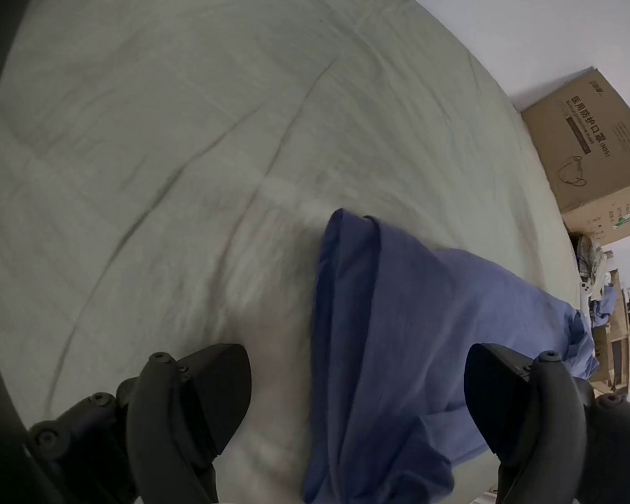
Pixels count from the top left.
1. Point (x=232, y=140) and point (x=506, y=59): which one is nearer to the camera?
Pretty sure it's point (x=232, y=140).
2. Point (x=152, y=124) and point (x=410, y=230): which one is nearer to the camera?
Pretty sure it's point (x=152, y=124).
3. Point (x=145, y=299) and point (x=181, y=34): which one is nearer to the camera?
Pretty sure it's point (x=145, y=299).
4. Along the viewing direction, how far away is point (x=281, y=255)?
Maybe 128 mm.
